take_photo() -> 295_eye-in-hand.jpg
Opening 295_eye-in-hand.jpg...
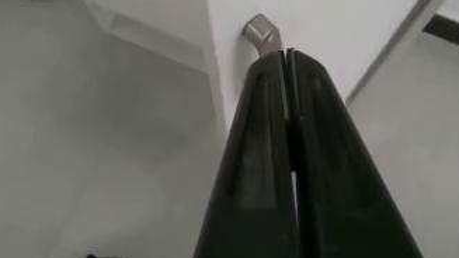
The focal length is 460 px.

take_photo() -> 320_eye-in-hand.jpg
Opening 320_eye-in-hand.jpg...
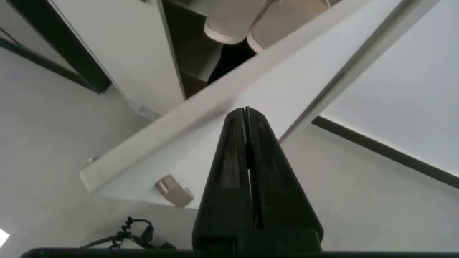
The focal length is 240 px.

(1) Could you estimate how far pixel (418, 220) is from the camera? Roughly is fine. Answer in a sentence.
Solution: Its depth is about 93 centimeters.
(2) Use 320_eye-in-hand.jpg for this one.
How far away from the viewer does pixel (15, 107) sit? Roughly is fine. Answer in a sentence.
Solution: I'd estimate 106 centimeters.
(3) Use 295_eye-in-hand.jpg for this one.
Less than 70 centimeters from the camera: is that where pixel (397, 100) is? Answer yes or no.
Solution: no
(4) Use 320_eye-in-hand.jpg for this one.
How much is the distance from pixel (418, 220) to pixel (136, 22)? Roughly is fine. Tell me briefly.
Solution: Around 121 centimeters, point to point.
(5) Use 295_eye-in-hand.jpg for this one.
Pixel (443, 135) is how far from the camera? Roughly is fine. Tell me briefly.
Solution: About 101 centimeters from the camera.
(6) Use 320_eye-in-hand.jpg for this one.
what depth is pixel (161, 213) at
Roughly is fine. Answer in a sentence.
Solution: Pixel (161, 213) sits about 93 centimeters away.
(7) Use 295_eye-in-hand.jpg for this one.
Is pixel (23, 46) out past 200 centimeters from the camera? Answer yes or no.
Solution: no
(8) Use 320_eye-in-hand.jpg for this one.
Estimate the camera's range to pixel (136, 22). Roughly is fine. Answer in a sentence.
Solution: The camera is 43 centimeters from pixel (136, 22).
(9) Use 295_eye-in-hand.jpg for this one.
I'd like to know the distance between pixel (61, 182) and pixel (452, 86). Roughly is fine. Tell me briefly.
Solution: Best guess: 91 centimeters.
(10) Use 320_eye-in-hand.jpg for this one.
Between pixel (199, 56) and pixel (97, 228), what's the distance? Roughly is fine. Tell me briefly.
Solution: ~77 centimeters
